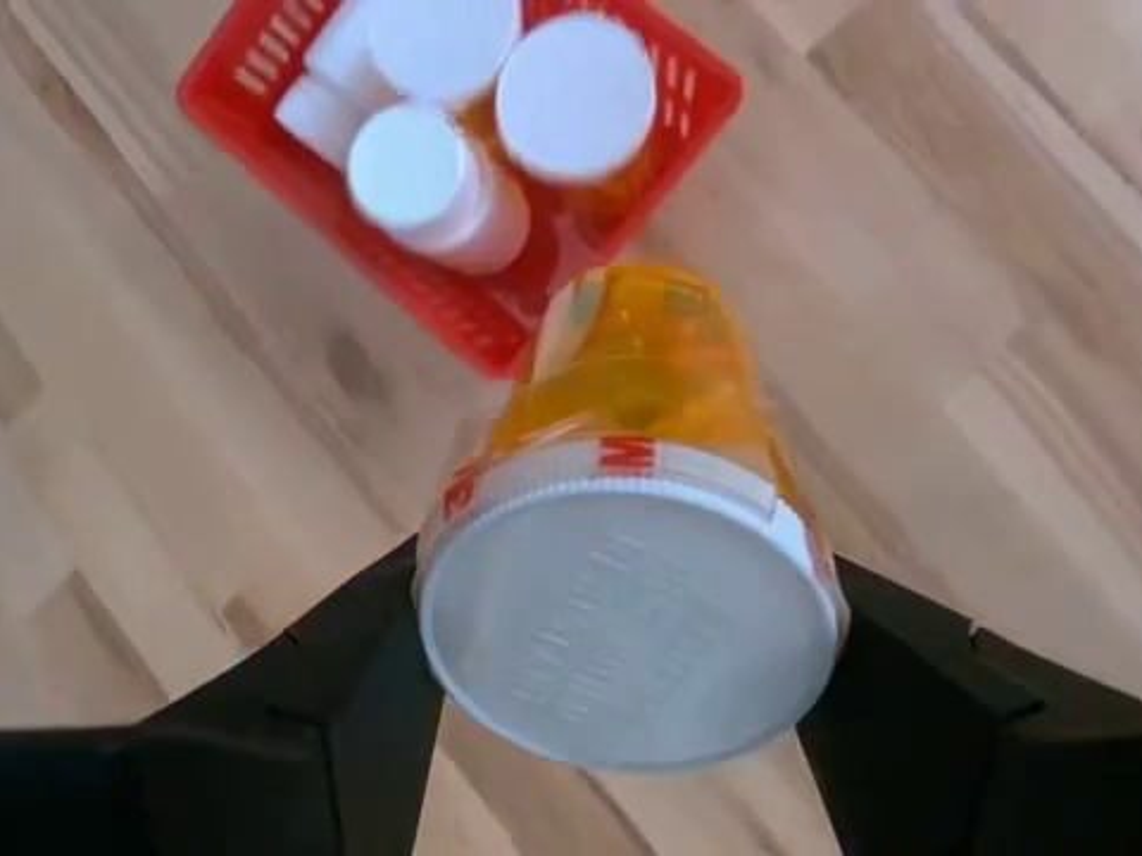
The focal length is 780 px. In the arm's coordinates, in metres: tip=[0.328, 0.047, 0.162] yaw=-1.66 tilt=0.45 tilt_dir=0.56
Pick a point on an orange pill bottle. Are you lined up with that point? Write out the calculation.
Orange pill bottle: pixel (653, 381)
Where the gripper would land: (616, 561)
Offset right in the image ≈ 0.008 m
Offset up in the image ≈ 0.025 m
Image right, in the arm's axes = (cos(yaw), sin(yaw)) = (cos(-1.66), sin(-1.66)) = (-0.089, -0.996)
Image up, in the arm's axes = (-sin(yaw), cos(yaw)) = (0.996, -0.089)
Move = offset right · image right + offset up · image up = 0.008 · (-0.089, -0.996) + 0.025 · (0.996, -0.089) = (0.024, -0.010) m
New position = tip + move = (0.328, 0.047) + (0.024, -0.010) = (0.352, 0.037) m
Length of the move = √(0.024² + (-0.010)²) = 0.026 m
Lined up (within 0.02 m)? 0.026 ≥ 0.02, so no
